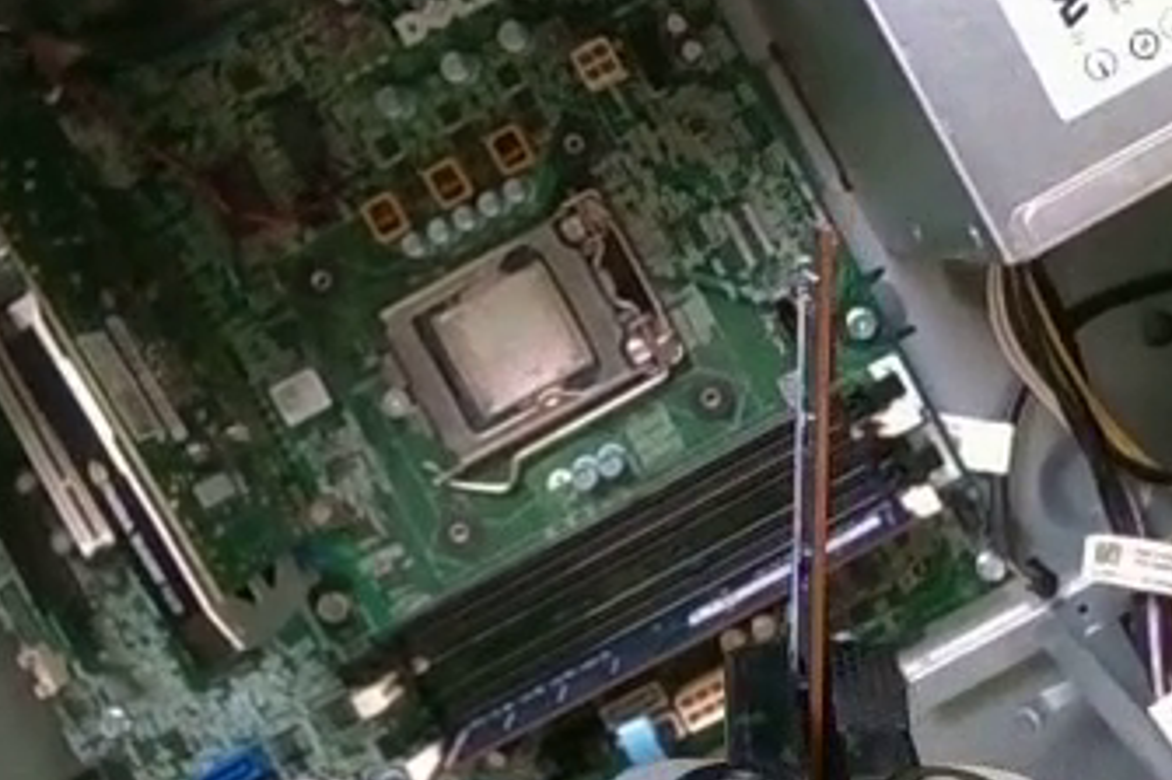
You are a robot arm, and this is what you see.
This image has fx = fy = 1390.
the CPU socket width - 6.7 cm
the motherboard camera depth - 36.3 cm
